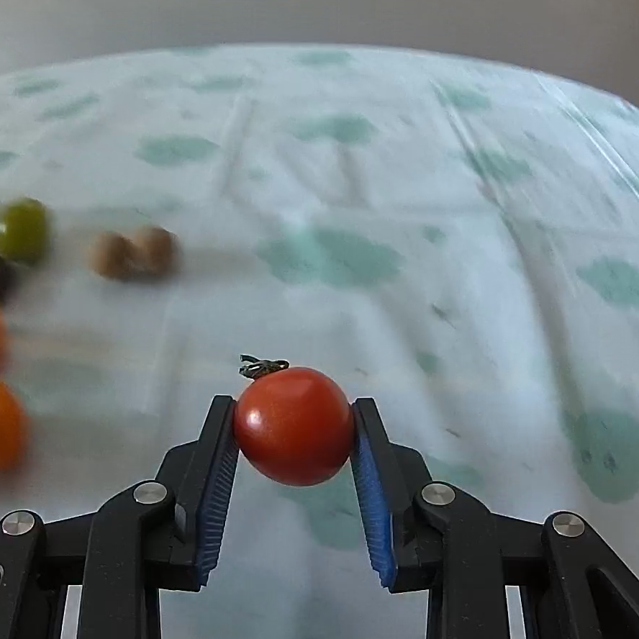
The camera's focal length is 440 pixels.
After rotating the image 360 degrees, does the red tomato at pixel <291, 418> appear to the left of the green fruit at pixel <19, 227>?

no

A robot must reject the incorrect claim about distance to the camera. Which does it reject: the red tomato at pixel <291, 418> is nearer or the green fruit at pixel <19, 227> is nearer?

the green fruit is nearer

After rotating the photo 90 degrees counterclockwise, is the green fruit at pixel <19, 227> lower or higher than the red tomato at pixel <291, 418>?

lower

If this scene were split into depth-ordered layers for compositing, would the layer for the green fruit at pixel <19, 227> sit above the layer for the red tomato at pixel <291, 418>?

no

